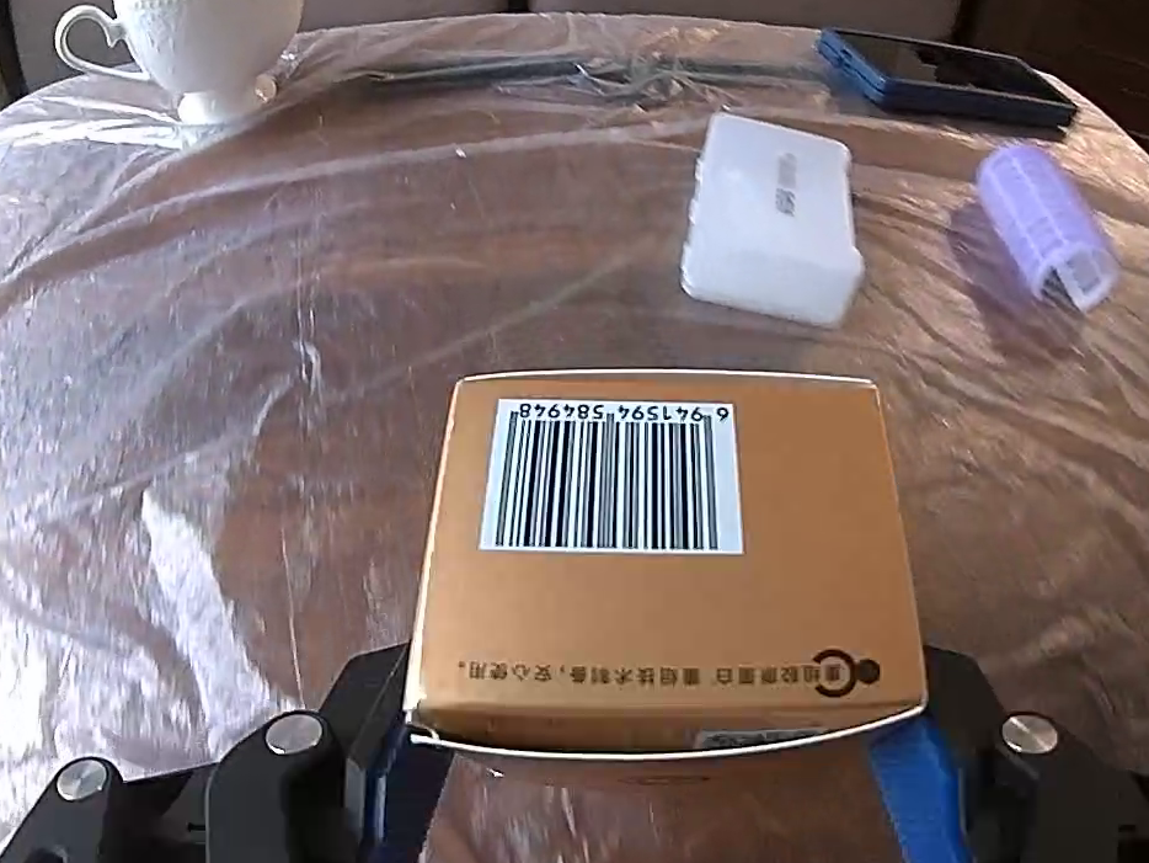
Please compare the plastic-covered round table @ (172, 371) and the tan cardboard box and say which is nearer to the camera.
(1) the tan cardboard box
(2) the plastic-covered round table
(1) the tan cardboard box

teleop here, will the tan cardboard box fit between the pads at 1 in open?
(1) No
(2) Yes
(1) No

